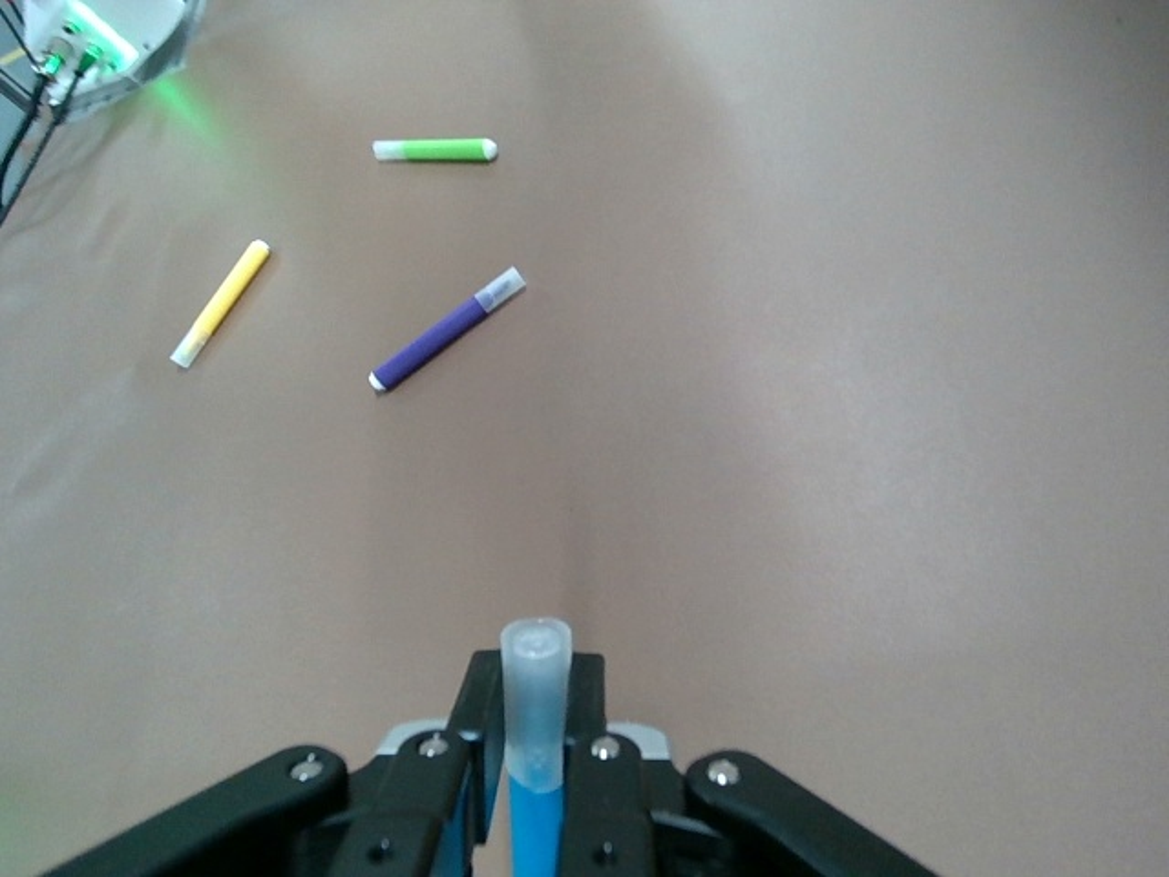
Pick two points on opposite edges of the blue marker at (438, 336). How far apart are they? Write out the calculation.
True size ≈ 13.0 cm
Endpoints: (374, 386), (519, 275)
Size in the image = √((519 - 374)² + (386 - 275)²) = 183 px
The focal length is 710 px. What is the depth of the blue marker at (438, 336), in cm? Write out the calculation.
Distance = focal length · true size / size in the image = 710 · 13.0 / 183 = 50.4 cm
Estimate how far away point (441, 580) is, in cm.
42.3
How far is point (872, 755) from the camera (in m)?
0.306
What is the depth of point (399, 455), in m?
0.479
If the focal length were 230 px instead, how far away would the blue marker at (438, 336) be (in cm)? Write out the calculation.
Distance = focal length · true size / size in the image = 230 · 13.0 / 183 = 16.3 cm
